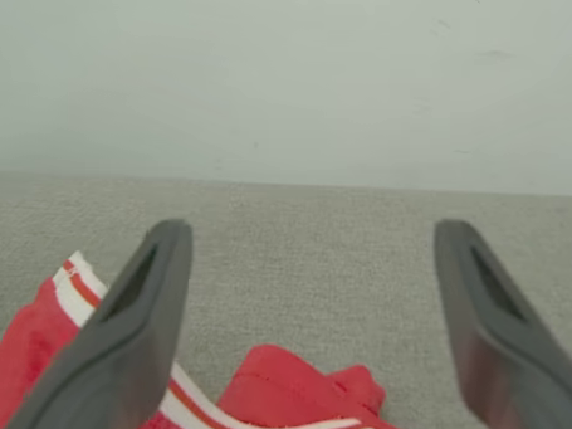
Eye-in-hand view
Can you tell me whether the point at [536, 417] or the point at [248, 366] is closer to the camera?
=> Pretty sure it's the point at [536, 417].
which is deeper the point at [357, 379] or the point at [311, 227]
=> Probably the point at [311, 227].
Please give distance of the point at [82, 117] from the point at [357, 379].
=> Just about 50.3 cm.
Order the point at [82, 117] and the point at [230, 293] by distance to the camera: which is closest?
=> The point at [230, 293] is closer.
